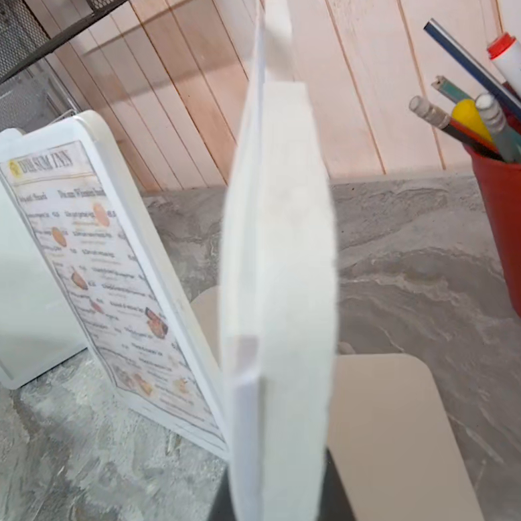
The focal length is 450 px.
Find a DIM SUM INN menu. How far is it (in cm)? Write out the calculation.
Position in the image: (51, 180)
Edges: (40, 150), (193, 440)
Size in the image = √((193 − 40)² + (440 − 150)²) = 328 px
Real size ≈ 20.7 cm
Depth = focal length × real size ÷ size in the image = 450 × 20.7 ÷ 328 = 28.4 cm
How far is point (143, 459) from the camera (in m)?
0.34
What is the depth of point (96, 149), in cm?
21.5
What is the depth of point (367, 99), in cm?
49.0
